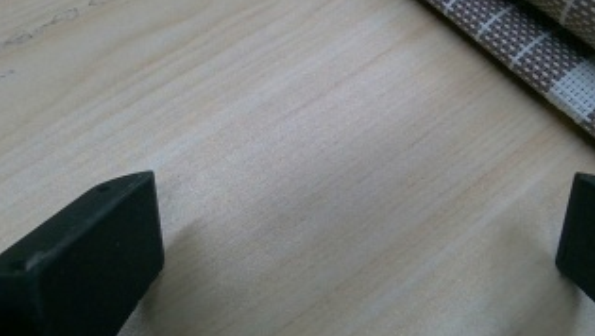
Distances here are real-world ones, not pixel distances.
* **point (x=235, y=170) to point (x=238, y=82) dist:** 0.03 m
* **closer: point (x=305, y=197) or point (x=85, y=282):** point (x=85, y=282)
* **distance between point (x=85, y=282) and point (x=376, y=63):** 0.09 m
